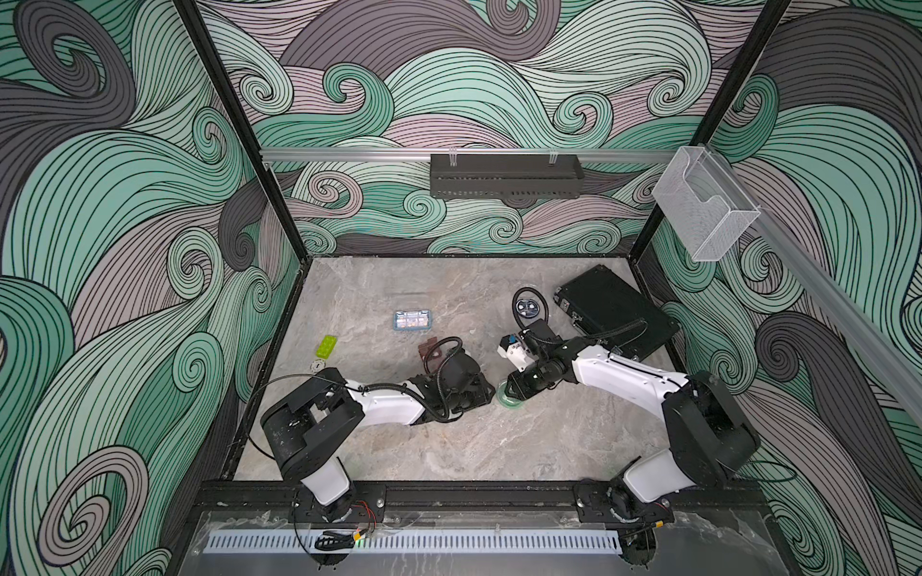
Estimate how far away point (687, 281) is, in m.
1.02
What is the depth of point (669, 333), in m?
0.97
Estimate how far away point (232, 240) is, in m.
0.90
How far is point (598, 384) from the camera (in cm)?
59.7
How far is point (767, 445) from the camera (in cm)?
75.9
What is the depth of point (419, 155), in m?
0.97
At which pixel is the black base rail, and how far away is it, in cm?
(208, 497), 76.7 cm
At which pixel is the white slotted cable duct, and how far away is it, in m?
(573, 541), 0.710 m
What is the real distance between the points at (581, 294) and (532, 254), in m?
0.27
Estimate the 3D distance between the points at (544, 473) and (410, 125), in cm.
92.4
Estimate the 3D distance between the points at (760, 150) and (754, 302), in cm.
33.7
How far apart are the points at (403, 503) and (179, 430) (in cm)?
49.0
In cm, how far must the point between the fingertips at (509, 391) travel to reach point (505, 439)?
11.1
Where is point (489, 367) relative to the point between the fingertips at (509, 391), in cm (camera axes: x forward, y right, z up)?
10.6, -4.0, 3.5
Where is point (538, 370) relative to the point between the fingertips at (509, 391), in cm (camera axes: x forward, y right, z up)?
-11.3, 4.5, 8.0
